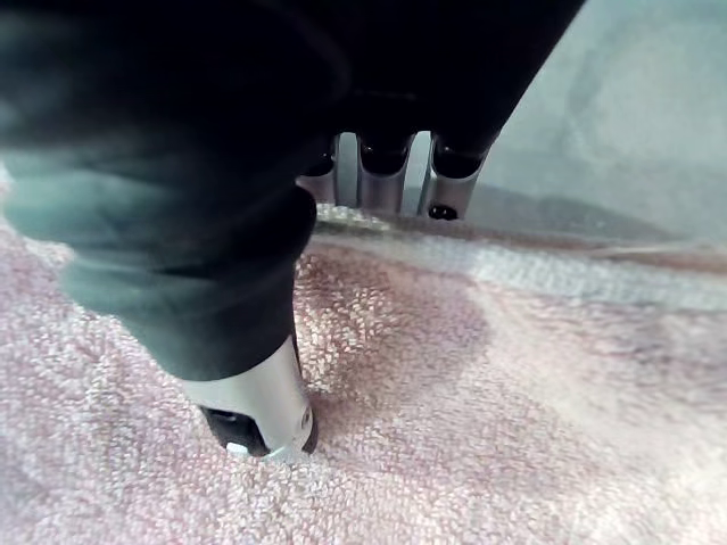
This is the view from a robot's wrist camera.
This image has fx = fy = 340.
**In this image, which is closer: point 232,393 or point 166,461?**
point 232,393

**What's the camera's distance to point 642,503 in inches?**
about 4.8 inches

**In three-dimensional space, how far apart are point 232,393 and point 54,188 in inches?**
about 1.8 inches

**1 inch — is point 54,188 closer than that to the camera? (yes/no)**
no

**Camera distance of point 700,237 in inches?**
about 6.4 inches

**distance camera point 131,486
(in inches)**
about 4.6 inches

